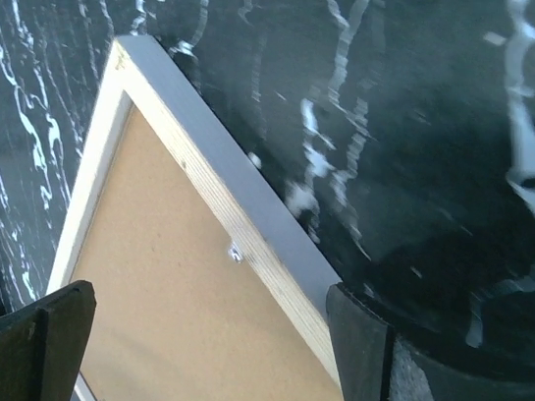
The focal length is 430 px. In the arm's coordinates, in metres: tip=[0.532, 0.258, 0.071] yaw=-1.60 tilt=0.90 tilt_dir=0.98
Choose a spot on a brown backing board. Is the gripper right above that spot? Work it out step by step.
Brown backing board: at (204, 372)
Going straight down, the gripper lands at: (259, 264)
Error right in the picture ~ -0.058 m
Error up in the picture ~ -0.106 m
Picture right, in the arm's axes = (cos(yaw), sin(yaw)) = (cos(-1.60), sin(-1.60)) = (-0.029, -1.000)
Picture up, in the arm's axes = (-sin(yaw), cos(yaw)) = (1.000, -0.029)
Move = error right * picture right + error up * picture up = -0.058 * (-0.029, -1.000) + (-0.106) * (1.000, -0.029) = (-0.104, 0.061) m
Goal = tip + move = (0.532, 0.258) + (-0.104, 0.061) = (0.428, 0.319) m
Length of the move = sqrt((-0.104)**2 + 0.061**2) = 0.121 m
Lined up (within 0.02 m)? 0.121 >= 0.02, so no
